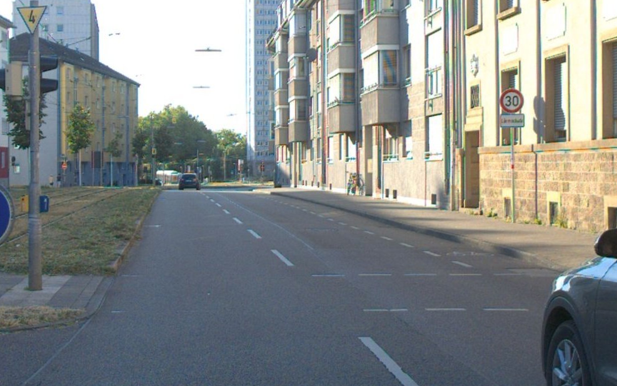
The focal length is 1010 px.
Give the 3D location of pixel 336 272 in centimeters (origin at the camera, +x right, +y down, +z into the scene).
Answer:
(43, 117, 1578)

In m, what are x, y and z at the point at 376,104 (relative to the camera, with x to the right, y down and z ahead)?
(2.67, -3.35, 39.99)

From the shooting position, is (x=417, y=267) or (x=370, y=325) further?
(x=417, y=267)

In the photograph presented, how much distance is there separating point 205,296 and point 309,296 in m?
1.28

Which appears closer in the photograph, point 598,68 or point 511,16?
point 598,68

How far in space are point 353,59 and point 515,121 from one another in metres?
24.3

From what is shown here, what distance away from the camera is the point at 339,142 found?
54.9 meters

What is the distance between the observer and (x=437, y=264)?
17.1m

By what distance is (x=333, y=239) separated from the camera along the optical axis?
22091mm

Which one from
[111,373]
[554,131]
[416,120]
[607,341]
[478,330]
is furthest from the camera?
[416,120]

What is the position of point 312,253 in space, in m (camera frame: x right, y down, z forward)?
(0.06, 1.06, 18.98)

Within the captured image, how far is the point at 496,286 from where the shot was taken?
1376 centimetres

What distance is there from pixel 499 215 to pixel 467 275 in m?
13.1

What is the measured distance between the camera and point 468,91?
3119 cm

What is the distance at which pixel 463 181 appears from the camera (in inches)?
1240

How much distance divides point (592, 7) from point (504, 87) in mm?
6121

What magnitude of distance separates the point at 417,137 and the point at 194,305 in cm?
2607

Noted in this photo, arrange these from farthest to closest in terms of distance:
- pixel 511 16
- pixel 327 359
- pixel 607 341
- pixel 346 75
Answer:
pixel 346 75, pixel 511 16, pixel 327 359, pixel 607 341

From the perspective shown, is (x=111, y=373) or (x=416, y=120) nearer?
(x=111, y=373)

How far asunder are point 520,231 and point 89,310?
527 inches

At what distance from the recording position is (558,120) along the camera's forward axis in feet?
80.6

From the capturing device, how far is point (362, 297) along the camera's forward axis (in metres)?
12.6

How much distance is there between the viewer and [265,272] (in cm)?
1549
